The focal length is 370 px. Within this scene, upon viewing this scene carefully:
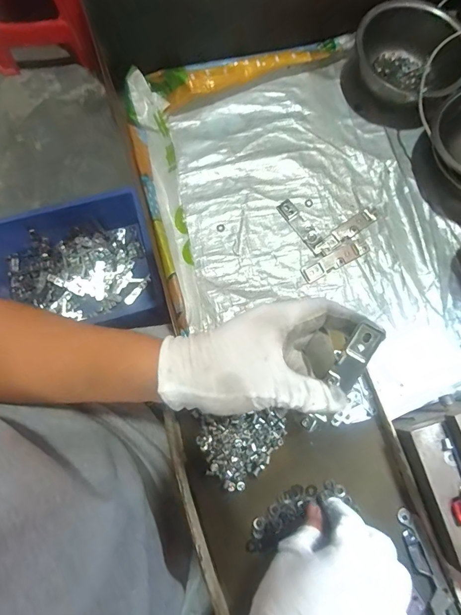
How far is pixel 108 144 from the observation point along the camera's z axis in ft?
4.143

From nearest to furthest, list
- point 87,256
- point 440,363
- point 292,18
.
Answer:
point 440,363, point 292,18, point 87,256

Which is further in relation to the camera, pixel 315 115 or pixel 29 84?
pixel 29 84

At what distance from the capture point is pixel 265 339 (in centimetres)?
25.0

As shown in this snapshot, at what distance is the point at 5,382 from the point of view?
291 millimetres

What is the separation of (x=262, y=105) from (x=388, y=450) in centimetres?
45.1

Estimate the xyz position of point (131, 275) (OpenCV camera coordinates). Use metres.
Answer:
(-0.300, -0.097, 1.126)

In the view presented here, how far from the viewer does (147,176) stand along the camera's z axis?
0.462 metres

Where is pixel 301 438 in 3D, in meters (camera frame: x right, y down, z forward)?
(0.066, 0.121, 0.344)

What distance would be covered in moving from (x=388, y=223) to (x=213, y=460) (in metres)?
0.348

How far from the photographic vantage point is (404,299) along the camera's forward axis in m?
0.443

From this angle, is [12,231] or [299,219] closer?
[299,219]

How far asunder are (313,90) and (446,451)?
47.5 centimetres

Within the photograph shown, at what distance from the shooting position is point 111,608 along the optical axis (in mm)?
241

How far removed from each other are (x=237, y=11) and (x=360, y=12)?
6.60 inches

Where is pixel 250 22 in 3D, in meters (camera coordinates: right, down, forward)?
(0.025, -0.361, 0.470)

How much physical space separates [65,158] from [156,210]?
3.321ft

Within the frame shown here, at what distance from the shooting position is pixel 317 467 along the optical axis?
0.338 meters

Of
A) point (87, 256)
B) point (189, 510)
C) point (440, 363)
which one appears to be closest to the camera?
point (189, 510)

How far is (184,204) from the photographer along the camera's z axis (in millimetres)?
468

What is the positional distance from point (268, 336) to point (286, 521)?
18.3 cm

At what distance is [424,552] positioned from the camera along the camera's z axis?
316 millimetres

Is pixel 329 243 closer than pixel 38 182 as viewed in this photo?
Yes
